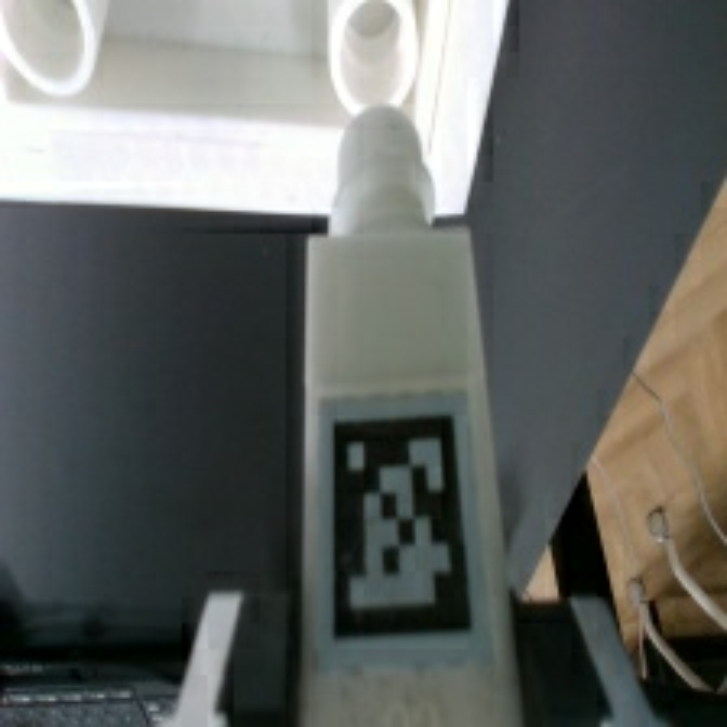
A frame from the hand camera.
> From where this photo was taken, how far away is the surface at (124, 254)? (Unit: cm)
26.3 centimeters
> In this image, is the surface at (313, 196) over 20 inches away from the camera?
no
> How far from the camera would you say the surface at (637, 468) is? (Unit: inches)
72.4 inches
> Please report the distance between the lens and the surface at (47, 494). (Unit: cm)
35.4 centimeters
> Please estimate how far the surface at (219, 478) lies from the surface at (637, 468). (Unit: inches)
71.9 inches
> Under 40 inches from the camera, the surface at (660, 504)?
no
